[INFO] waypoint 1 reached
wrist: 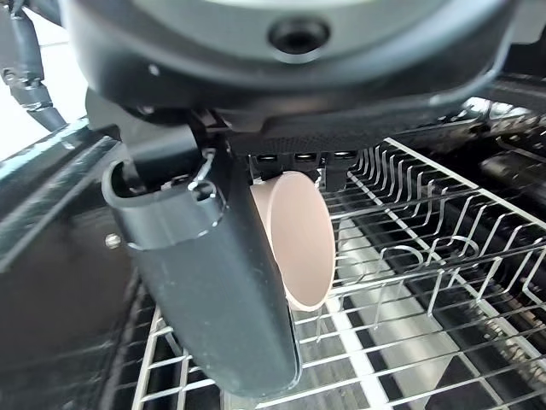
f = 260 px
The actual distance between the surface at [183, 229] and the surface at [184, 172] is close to 1.5cm.
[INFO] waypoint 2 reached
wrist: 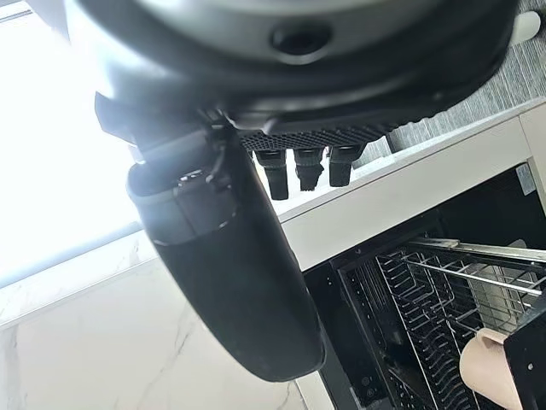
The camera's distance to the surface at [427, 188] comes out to 49.4cm.
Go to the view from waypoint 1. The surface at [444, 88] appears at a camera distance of 5.1cm.
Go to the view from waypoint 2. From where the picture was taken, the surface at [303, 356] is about 8.9cm away.
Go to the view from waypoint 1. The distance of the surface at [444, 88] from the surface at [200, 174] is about 5.4cm.
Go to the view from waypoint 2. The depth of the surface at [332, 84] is 5.1cm.
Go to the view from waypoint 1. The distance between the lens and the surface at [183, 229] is 6.2cm.
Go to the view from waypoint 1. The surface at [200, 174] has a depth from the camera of 6.1cm.
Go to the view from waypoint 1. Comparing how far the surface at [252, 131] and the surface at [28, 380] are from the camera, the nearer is the surface at [252, 131].
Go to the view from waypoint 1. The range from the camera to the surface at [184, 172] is 6.6cm.
